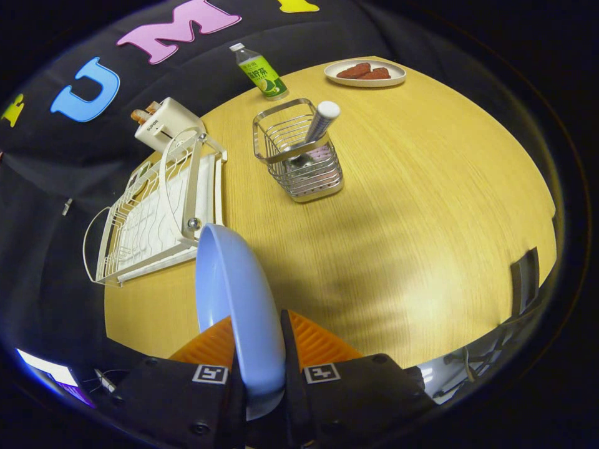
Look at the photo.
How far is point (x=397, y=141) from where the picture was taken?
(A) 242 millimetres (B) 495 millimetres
A
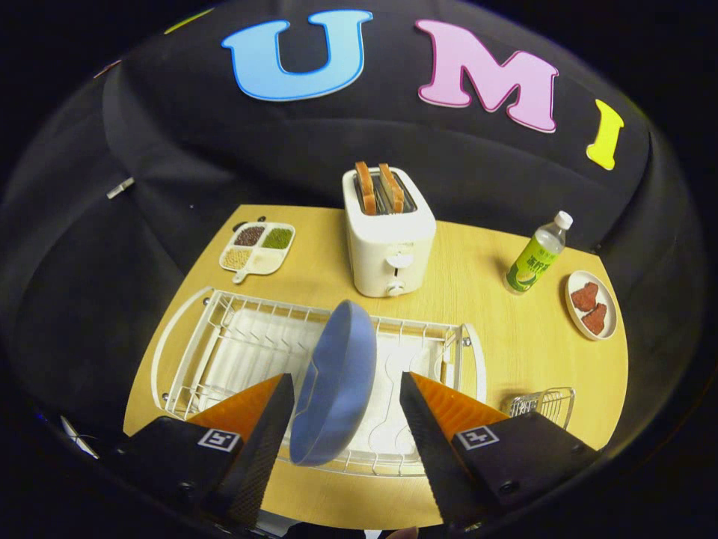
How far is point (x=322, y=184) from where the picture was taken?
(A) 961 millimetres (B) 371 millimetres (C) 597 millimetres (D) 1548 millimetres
C
